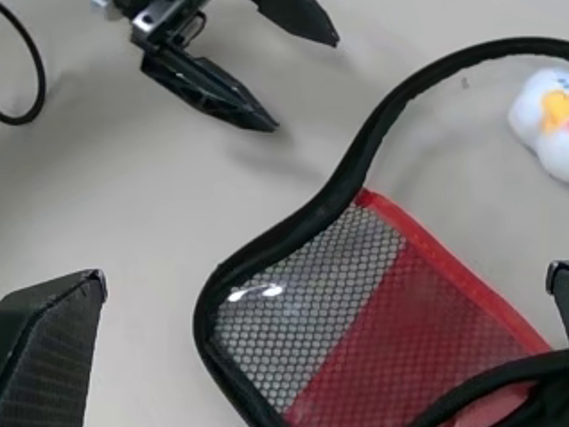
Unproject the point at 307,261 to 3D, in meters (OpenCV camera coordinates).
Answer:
(0.011, 0.023, 0.341)

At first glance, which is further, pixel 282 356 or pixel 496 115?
pixel 496 115

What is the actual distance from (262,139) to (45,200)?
12.5 cm

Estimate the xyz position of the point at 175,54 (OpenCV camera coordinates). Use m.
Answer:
(-0.057, -0.083, 0.371)

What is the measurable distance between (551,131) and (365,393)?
17.3cm

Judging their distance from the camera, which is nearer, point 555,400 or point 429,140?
point 555,400

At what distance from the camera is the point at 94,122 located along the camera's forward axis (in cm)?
41.8

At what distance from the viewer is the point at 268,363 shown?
1.017 feet

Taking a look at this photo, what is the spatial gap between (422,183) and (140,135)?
0.532 ft

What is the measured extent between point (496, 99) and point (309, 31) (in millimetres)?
116

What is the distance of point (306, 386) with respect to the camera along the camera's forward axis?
30.2 cm

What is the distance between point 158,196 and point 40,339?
12.16 inches

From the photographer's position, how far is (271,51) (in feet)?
1.495

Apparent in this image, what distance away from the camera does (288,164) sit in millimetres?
396

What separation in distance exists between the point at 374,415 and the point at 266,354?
2.10 inches

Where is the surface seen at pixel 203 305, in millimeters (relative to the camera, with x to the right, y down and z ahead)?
(-37, 43, 325)

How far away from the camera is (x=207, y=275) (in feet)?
1.155

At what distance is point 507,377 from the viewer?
0.294 meters

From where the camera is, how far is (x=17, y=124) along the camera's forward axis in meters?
0.415

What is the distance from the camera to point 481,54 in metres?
0.382
